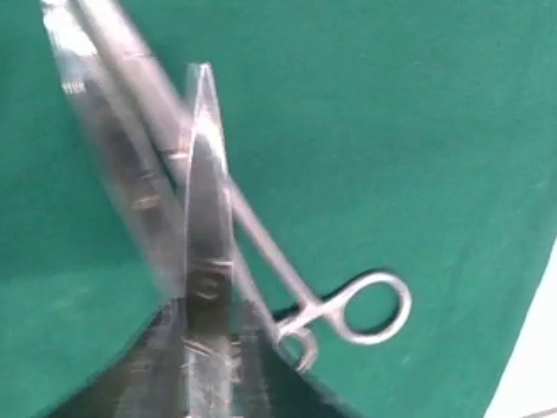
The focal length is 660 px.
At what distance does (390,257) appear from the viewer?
0.19 metres

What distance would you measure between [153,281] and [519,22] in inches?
4.24

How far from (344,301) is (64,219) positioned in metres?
0.08

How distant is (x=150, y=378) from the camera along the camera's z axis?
3.78 inches

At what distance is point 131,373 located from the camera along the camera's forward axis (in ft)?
0.32

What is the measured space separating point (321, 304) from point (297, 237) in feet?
0.09

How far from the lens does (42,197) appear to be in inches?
5.59

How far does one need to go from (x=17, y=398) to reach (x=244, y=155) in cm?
9.3

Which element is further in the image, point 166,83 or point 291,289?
point 291,289

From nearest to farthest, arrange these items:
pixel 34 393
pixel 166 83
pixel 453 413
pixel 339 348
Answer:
pixel 166 83, pixel 34 393, pixel 339 348, pixel 453 413

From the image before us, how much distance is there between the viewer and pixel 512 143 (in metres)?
0.17

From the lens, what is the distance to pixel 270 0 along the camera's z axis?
0.432 feet

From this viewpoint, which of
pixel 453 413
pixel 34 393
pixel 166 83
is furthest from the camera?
pixel 453 413

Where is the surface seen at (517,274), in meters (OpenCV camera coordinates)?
(0.075, 0.021, 0.209)

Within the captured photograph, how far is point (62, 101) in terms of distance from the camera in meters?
0.13

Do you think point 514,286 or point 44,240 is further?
point 514,286

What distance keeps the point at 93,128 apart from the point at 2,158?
0.066 ft

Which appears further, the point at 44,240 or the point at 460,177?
the point at 460,177

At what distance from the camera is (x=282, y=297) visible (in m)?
0.18

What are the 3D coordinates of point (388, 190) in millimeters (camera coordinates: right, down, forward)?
(28, -5, 172)

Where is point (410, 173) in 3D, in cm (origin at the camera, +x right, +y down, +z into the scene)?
(3.4, -0.9, 17.0)

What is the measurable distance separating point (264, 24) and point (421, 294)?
0.10m

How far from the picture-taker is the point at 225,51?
13.5cm
